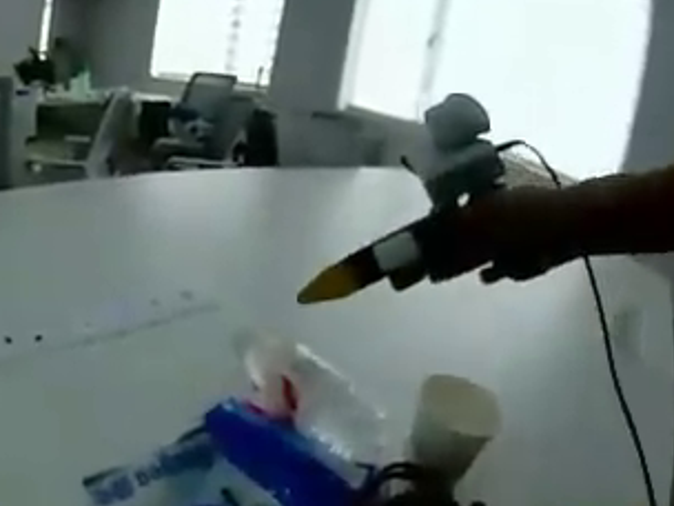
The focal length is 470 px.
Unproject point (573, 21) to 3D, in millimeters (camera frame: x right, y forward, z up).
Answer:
(1133, 1847, 1117)

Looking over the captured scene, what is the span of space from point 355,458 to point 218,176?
749mm

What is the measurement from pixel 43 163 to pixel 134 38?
2.808m

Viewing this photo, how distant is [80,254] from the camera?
1.860 feet

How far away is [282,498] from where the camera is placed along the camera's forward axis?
0.293 metres

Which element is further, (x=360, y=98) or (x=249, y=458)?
(x=360, y=98)

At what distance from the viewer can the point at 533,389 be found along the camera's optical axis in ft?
1.496

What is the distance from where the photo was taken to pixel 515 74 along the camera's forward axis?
6.952ft

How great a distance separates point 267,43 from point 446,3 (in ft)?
4.859

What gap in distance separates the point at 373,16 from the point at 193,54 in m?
1.964

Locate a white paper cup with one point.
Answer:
(453, 422)

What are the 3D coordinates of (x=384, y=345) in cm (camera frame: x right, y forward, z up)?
(5.1, 49.2, -9.7)

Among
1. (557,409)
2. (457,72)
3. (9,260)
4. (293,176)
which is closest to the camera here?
(557,409)

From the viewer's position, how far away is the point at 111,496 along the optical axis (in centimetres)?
26.2

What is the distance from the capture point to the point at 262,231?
722 mm

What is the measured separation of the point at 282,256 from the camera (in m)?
0.654

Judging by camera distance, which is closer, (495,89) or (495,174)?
(495,174)

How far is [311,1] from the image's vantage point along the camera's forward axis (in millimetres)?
2819
